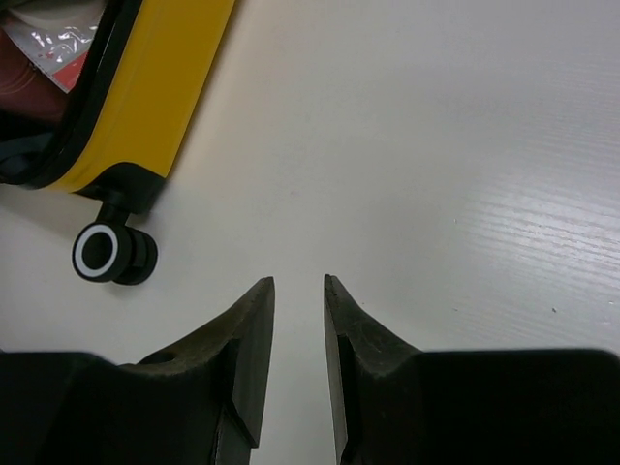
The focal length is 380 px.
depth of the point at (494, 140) Approximately 10.4 in.
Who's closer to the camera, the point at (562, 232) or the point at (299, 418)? Should be the point at (562, 232).
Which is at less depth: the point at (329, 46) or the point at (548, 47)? Pretty sure it's the point at (548, 47).
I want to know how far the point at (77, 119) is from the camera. It's roughly 10.7 in from the lens.
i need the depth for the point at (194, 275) Roughly 13.4 in from the viewpoint.
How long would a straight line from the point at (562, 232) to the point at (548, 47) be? 5.2 in or so.
